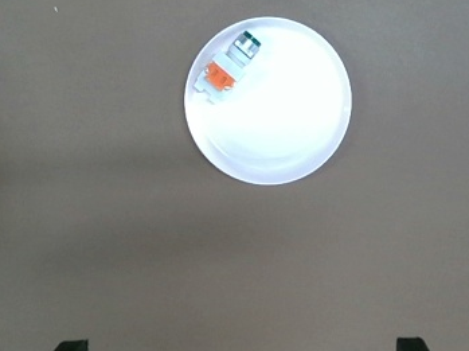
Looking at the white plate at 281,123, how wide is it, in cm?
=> 18.6 cm wide.
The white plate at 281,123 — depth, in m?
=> I'd estimate 0.595 m.
